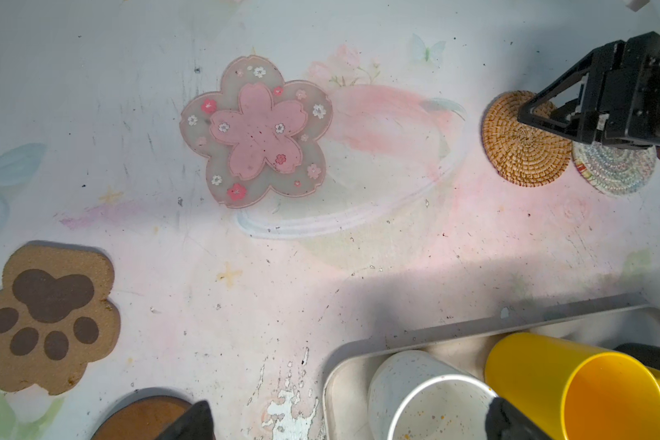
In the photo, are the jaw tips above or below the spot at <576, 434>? In the photo, the jaw tips are above the spot at <576, 434>.
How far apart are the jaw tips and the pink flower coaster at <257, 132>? approx 271mm
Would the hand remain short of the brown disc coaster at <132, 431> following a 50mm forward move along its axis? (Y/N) Y
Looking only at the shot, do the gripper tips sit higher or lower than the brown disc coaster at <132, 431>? In the shot, the gripper tips appear higher than the brown disc coaster at <132, 431>.
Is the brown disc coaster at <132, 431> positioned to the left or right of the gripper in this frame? Going by the photo, left.
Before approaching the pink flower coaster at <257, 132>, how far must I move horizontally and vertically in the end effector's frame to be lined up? It's 97mm left and 51mm up.
